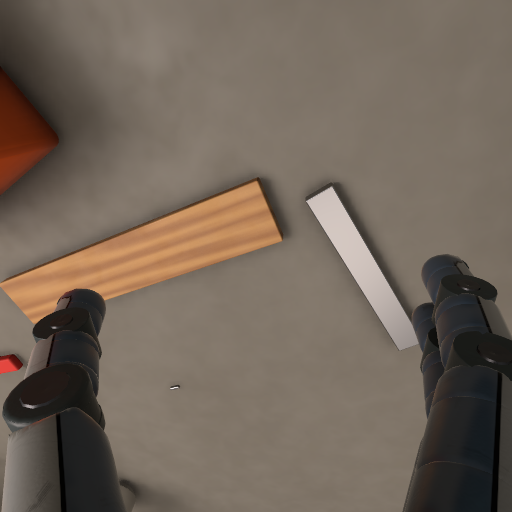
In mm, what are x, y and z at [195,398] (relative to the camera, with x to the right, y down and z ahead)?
(-108, 254, 576)

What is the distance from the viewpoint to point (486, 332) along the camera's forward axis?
2.82 inches

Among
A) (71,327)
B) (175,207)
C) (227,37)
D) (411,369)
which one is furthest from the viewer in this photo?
(411,369)

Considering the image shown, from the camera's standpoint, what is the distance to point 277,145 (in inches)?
14.02

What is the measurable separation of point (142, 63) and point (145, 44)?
0.017 meters

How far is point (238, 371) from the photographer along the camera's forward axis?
53.1 cm

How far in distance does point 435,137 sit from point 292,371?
0.380 metres

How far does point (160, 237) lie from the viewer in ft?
1.337

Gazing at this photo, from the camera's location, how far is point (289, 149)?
14.04 inches

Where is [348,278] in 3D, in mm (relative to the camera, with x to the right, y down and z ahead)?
(122, 30, 425)

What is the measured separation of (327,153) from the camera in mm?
354

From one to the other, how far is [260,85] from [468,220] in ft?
0.909

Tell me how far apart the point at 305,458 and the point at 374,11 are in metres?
0.695

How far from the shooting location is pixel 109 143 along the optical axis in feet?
1.235

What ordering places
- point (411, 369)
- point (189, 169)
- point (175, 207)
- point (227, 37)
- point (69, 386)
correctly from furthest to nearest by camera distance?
1. point (411, 369)
2. point (175, 207)
3. point (189, 169)
4. point (227, 37)
5. point (69, 386)

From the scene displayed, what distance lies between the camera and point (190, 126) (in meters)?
0.357

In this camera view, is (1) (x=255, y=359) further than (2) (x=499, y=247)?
Yes

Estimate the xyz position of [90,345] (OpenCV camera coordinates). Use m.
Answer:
(-0.047, 0.026, 0.093)

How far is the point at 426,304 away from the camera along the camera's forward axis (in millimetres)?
116

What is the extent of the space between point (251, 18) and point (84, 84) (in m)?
0.190

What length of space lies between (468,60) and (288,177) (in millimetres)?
198

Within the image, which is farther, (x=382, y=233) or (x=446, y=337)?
(x=382, y=233)

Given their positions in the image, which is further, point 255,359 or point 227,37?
point 255,359
